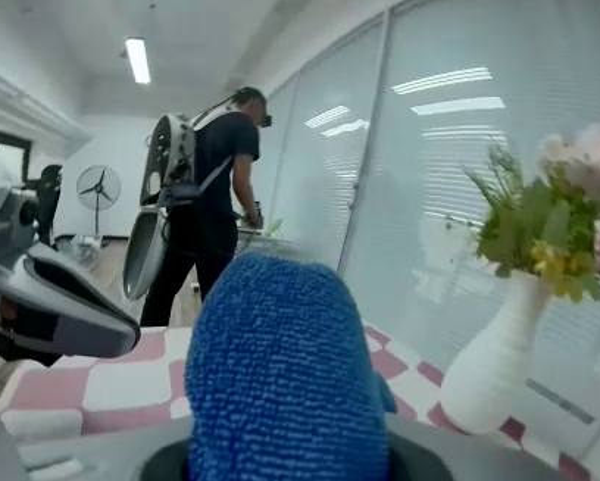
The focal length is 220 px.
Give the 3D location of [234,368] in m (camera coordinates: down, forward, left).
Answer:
(0.037, 0.056, 0.020)

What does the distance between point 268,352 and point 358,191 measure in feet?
3.822

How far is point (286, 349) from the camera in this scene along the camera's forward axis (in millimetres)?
61

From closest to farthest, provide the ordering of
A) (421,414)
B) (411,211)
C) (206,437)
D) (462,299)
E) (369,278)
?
1. (206,437)
2. (421,414)
3. (462,299)
4. (411,211)
5. (369,278)

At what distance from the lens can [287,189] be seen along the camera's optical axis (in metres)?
1.824

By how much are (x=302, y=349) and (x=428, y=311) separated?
0.845 meters

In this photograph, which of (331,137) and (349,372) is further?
(331,137)

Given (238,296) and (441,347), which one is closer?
(238,296)

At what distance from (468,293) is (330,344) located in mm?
788

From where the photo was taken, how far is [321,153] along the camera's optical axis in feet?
4.830

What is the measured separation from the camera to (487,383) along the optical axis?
0.540ft

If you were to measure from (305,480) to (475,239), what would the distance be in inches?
13.21

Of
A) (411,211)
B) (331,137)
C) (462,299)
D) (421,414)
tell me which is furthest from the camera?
(331,137)

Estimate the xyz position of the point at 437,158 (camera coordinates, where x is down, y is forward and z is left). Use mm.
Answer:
(-343, 792, -527)

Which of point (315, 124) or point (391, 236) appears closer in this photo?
point (391, 236)

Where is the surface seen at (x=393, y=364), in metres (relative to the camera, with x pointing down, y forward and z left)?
(0.196, 0.305, -0.156)

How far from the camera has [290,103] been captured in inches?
79.23

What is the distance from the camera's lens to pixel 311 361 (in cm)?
6.0

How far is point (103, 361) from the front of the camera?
0.180m

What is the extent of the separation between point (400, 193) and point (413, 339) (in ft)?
2.005

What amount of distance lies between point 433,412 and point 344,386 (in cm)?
27.1

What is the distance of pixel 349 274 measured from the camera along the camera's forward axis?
1120 millimetres

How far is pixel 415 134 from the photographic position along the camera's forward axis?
888mm
